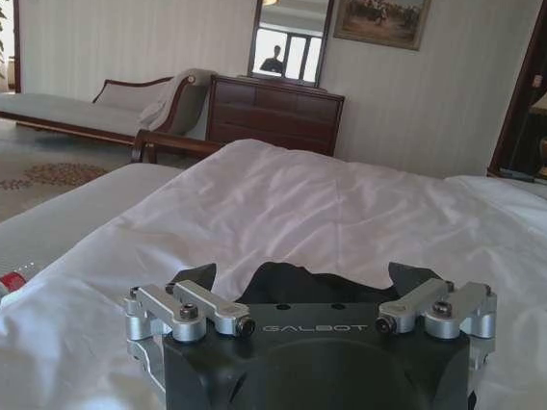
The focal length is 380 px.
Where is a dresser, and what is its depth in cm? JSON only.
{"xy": [293, 116], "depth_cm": 322.1}
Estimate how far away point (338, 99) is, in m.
3.155
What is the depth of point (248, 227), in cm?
85.6
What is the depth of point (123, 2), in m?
3.531
